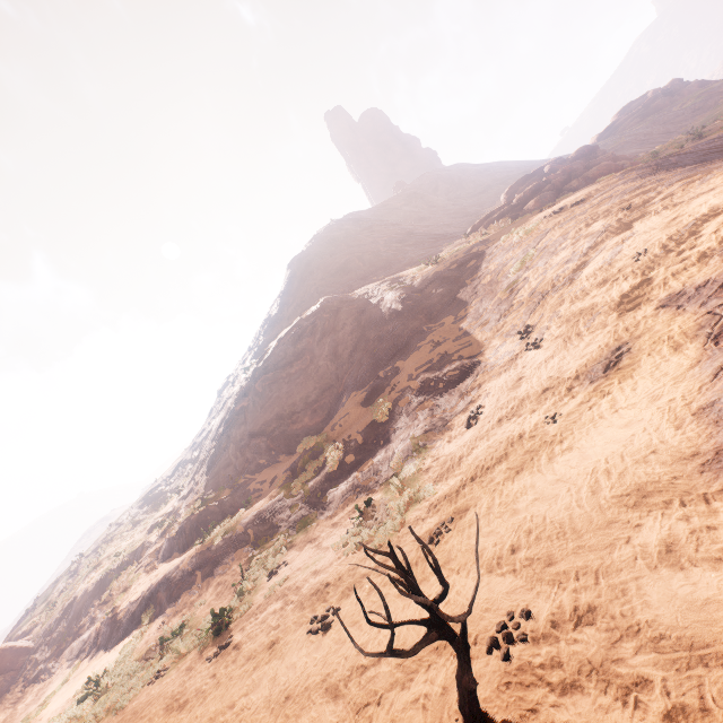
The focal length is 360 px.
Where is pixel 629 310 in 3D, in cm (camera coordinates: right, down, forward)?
(603, -116, 812)

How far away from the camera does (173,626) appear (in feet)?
43.4

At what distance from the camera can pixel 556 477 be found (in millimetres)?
5922

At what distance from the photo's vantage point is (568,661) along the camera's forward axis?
133 inches

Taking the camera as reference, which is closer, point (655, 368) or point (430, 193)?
point (655, 368)

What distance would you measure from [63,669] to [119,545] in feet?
40.7

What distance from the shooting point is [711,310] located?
626 cm

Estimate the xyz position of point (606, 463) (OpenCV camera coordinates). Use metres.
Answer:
(3.61, 1.51, 5.34)

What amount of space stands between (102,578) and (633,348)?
107 ft

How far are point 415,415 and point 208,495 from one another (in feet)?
49.3

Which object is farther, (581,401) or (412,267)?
(412,267)

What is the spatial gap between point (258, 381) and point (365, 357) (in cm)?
942

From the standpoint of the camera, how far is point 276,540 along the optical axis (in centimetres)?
1362

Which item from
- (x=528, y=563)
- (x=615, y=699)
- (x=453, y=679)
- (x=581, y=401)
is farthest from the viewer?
(x=581, y=401)

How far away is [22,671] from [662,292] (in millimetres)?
38852

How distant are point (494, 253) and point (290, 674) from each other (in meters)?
17.0

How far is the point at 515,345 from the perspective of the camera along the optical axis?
1146 centimetres

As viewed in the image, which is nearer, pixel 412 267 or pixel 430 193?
pixel 412 267

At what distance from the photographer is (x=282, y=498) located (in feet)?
50.1

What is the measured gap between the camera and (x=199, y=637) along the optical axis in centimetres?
1076

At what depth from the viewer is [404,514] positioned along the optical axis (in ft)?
29.7

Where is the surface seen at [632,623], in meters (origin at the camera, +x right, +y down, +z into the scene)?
(2.47, 2.39, 3.30)

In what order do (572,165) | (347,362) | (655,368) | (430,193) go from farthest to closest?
(430,193) > (572,165) > (347,362) > (655,368)
